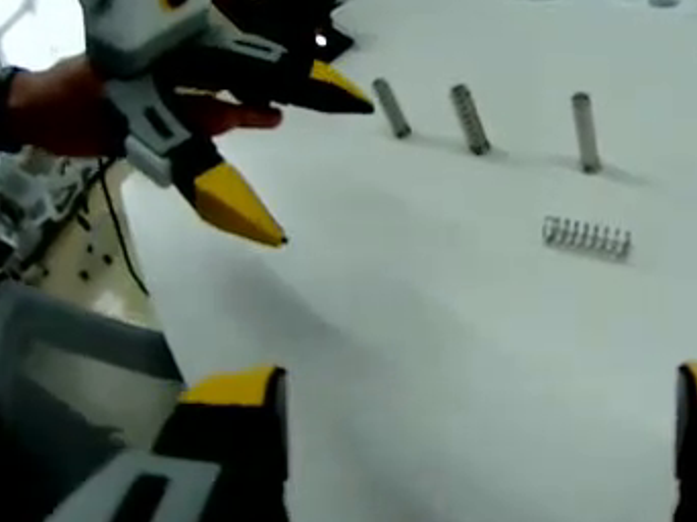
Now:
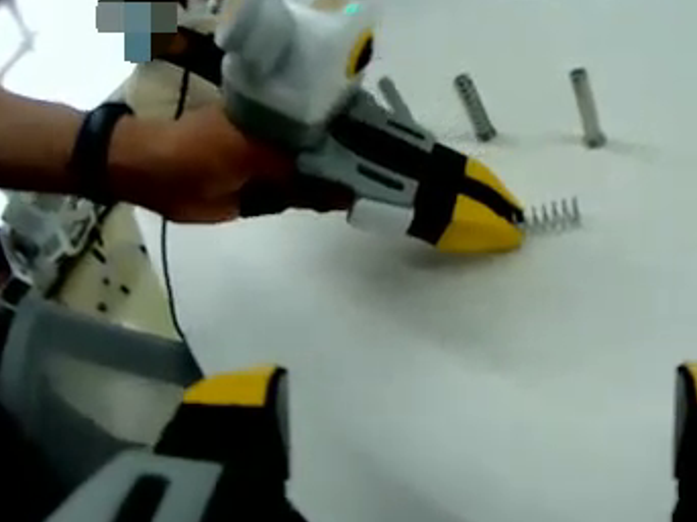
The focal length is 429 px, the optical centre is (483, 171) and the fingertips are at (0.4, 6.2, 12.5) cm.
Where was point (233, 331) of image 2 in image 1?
[213, 324]
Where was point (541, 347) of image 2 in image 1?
[534, 361]
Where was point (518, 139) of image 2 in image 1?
[512, 156]
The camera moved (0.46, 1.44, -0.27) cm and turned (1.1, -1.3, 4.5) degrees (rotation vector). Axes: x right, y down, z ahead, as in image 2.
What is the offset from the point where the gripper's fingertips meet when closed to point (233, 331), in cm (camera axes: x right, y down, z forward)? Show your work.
Match in image 1: (213, 324)
Lens distortion: too large to triangulate
Depth: about 28.0 cm
Right of the camera: about -19.8 cm
Down from the camera: about 12.6 cm
From the fingertips = (right, down, depth) - fingertips = (-19.8, 12.6, 28.0) - (0.4, 6.2, 12.5) = (-20.2, 6.4, 15.5) cm
If I closed now, would that point be between the fingertips? no
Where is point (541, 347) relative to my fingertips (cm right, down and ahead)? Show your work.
Match in image 1: (534, 361)
Lens distortion: too large to triangulate
Depth: about 20.0 cm
Right of the camera: about 2.9 cm
Down from the camera: about 8.8 cm
From the fingertips = (right, down, depth) - fingertips = (2.9, 8.8, 20.0) - (0.4, 6.2, 12.5) = (2.5, 2.6, 7.5) cm
If I closed now, would that point be between the fingertips? no
